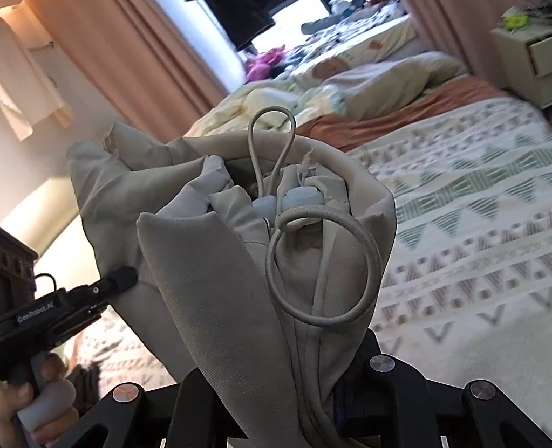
the surface at (471, 32) observed depth: 48.2 inches
the surface at (79, 387) vs the surface at (536, 358) farther: The surface at (79, 387)
distance between the surface at (446, 85) and the surface at (189, 270): 46.4 inches
the surface at (43, 28)/the surface at (189, 270) closer to camera: The surface at (189, 270)
viewer distance to the surface at (30, 89): 54.0 inches
